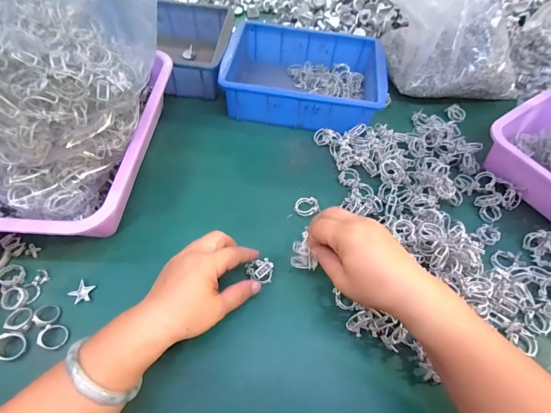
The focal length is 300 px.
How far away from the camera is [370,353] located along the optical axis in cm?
31.7

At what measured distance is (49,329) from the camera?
11.90 inches

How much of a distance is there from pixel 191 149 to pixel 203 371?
29.4 cm

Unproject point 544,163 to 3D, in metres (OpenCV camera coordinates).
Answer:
(0.367, -0.059, 0.409)

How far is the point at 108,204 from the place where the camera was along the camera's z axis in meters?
0.301

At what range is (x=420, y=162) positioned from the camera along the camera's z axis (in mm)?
445

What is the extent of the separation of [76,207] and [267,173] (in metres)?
0.237

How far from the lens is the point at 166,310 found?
25.7cm

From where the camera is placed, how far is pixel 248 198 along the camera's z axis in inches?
16.30

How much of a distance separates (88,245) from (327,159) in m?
0.336

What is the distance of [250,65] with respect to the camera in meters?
0.539

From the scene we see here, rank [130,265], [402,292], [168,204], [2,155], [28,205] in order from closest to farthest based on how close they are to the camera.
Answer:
[402,292]
[2,155]
[28,205]
[130,265]
[168,204]

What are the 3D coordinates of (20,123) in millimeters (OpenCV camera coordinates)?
(-205, -67, 241)

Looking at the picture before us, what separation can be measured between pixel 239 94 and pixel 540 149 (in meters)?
0.433

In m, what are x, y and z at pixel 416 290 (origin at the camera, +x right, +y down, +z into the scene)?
(0.108, 0.065, 0.230)

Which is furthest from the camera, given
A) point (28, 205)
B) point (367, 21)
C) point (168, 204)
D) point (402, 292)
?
point (367, 21)

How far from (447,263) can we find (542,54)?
1.442ft

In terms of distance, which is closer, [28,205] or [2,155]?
[2,155]

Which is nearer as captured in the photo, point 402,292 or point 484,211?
point 402,292

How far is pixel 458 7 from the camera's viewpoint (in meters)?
0.455

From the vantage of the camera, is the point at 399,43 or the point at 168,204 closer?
the point at 168,204

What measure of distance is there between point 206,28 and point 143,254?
1.456 feet

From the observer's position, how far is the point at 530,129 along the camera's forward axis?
46.7 centimetres
